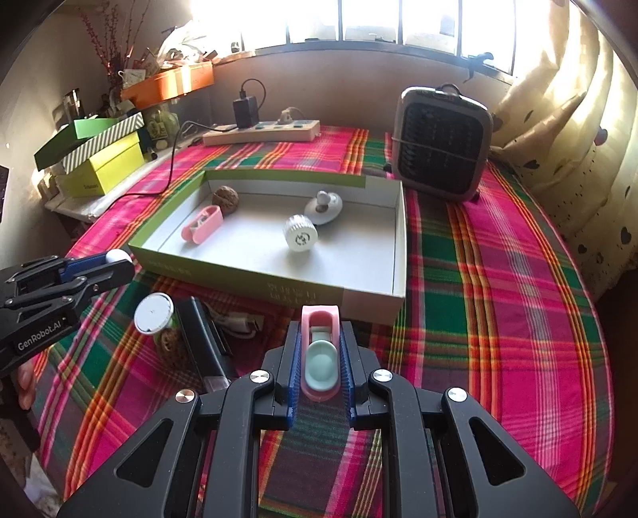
Question: So how far is pixel (227,272) from pixel (363,408) (cm)? Number only.
Answer: 13

Question: What's the spatial distance between pixel (186,195) and pixel (241,339) (cm)? Number only.
Answer: 19

Question: At what distance from the camera does pixel (241,339) appear (cm)? Number only.
Answer: 16

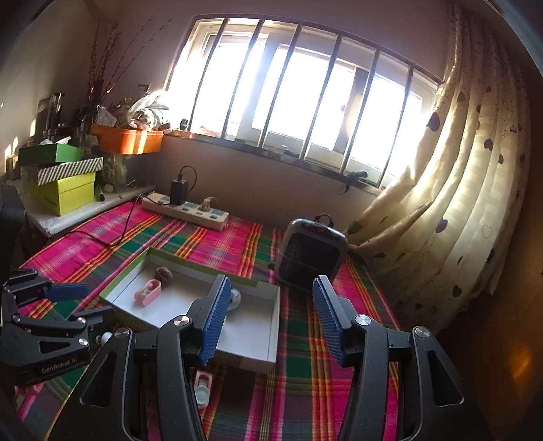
Question: So how far is pixel (408,93) from pixel (219,321) (cm)? Number only.
Answer: 81

Question: What's the spatial distance between pixel (137,115) and pixel (307,260) (cm)? Number only.
Answer: 63

Question: At what distance from the camera does pixel (137,115) appear (cm)? Number only.
Answer: 48

